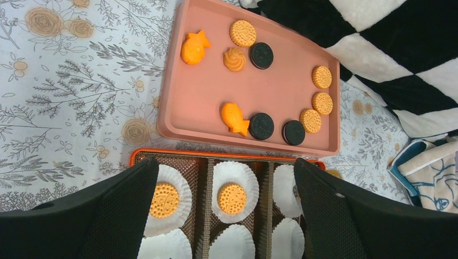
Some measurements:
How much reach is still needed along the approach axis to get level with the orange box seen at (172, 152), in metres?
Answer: The orange box is 0.088 m ahead.
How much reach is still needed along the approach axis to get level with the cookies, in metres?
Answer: The cookies are 0.304 m ahead.
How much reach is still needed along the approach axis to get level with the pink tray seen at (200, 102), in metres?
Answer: The pink tray is 0.187 m ahead.
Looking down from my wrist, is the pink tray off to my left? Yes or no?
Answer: yes
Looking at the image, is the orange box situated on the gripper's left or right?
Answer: Hmm, left.
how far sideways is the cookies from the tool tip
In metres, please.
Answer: 0.024 m right, approximately.
